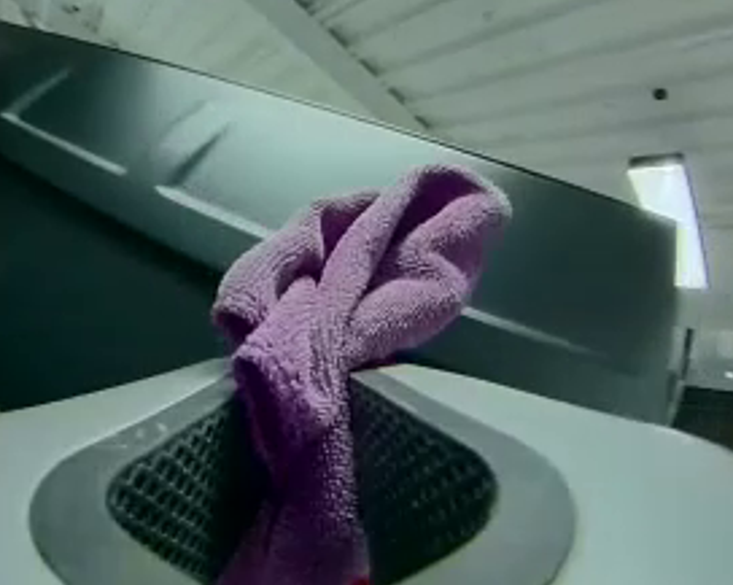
Can you tell how far the spot at pixel (x=138, y=90) is from the camera in millimeters? -> 222
What's the camera's distance to the cloth at (x=335, y=319) in millimeters? -> 106
Range to the spot at pixel (x=87, y=281) in millimeters? -> 177
Tell me the distance from the viewpoint to the spot at pixel (x=427, y=79). Measure in millimeters. -> 1812
Which one is farther, camera-wise: the spot at pixel (x=44, y=4) or the spot at pixel (x=30, y=138)? -> spot at pixel (x=44, y=4)
Depth to the spot at pixel (x=211, y=227), please. Measure in millimeters. -> 188
